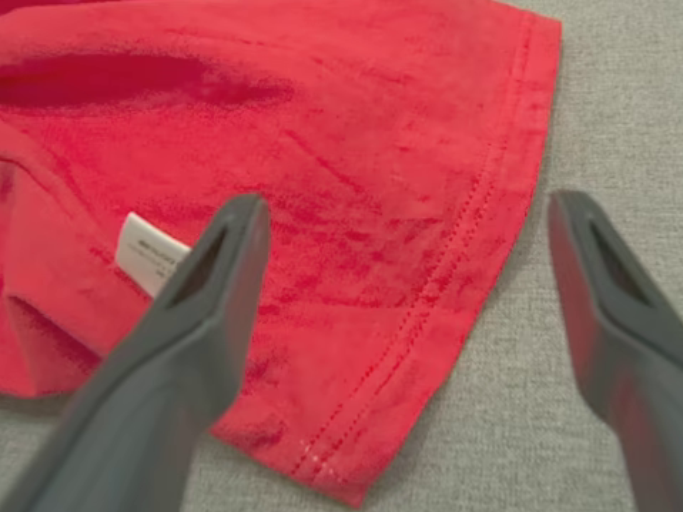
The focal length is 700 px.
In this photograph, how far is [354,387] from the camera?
184 mm

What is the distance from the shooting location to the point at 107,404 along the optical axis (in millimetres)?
74

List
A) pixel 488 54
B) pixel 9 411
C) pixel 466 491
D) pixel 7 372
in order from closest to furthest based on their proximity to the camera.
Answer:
1. pixel 466 491
2. pixel 7 372
3. pixel 9 411
4. pixel 488 54

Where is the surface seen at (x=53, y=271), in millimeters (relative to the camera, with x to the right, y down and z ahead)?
(-72, 3, 184)

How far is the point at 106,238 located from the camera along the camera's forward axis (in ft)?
0.626

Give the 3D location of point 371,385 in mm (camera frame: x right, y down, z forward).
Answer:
(8, 32, 185)

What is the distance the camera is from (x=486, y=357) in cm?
19.4

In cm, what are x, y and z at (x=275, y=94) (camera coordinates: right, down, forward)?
(-1.9, -4.7, 20.1)

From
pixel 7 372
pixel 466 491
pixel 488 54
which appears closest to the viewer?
pixel 466 491

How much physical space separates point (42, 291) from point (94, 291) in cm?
1.3

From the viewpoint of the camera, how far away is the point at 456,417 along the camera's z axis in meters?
0.187

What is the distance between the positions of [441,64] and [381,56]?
0.024 metres

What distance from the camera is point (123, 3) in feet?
0.695

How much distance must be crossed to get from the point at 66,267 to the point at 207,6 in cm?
9.0

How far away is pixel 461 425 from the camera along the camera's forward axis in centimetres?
18.5

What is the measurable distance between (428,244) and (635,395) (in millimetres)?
125

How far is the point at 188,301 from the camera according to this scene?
8.8cm

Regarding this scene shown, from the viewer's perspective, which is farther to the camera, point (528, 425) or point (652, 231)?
point (652, 231)

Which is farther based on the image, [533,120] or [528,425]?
[533,120]

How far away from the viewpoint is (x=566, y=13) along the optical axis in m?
0.296

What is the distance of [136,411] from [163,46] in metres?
0.151

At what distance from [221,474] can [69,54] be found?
126 millimetres

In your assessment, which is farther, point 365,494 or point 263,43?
point 263,43
